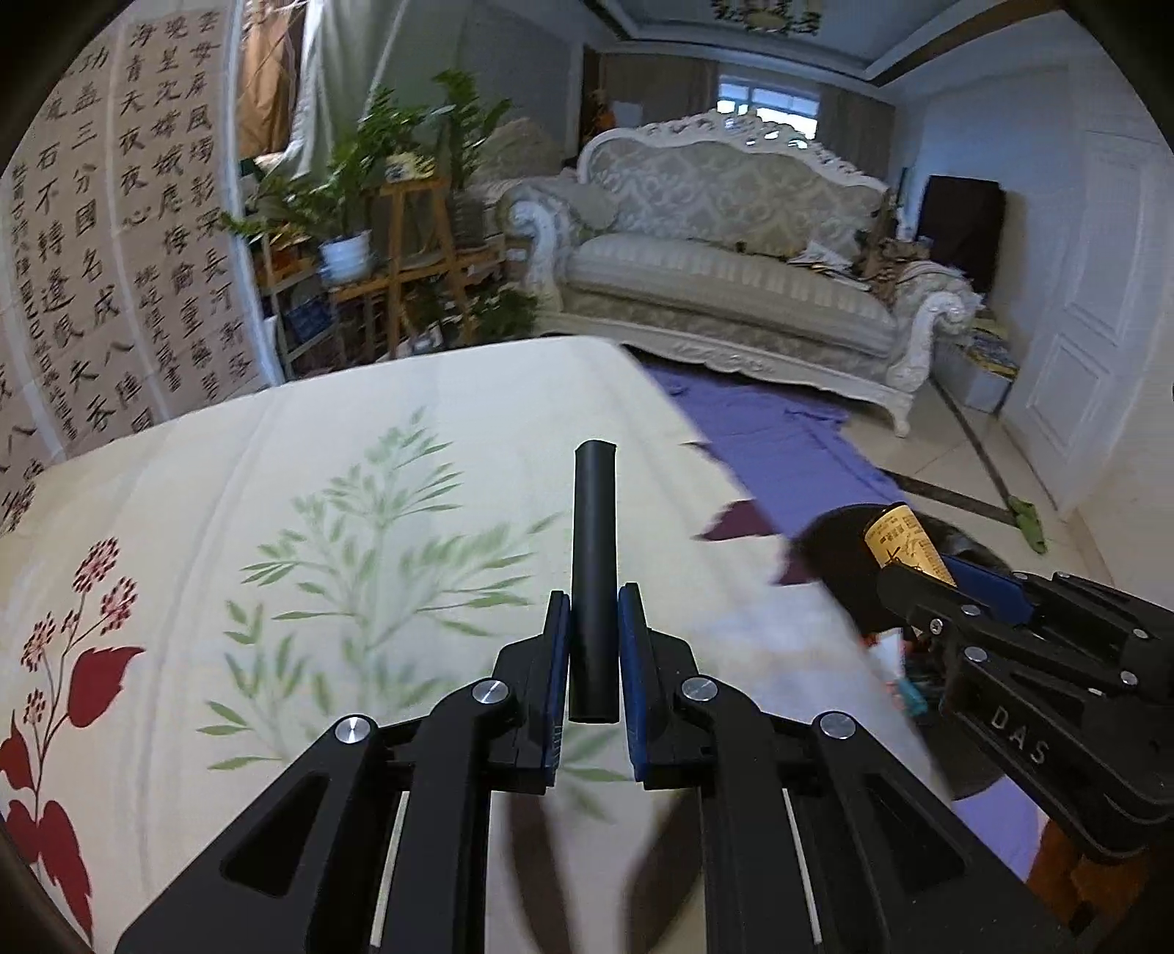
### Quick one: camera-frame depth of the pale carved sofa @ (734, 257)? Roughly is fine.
56 in

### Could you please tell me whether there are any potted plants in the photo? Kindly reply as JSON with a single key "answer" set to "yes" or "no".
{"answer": "yes"}

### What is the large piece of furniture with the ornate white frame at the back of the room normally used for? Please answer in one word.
Sitting

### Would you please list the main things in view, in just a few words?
Sofa, plants, calligraphy, patterned cloth, black tube, grippers, green slipper, door

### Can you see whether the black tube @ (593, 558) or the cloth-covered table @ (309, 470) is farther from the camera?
the cloth-covered table

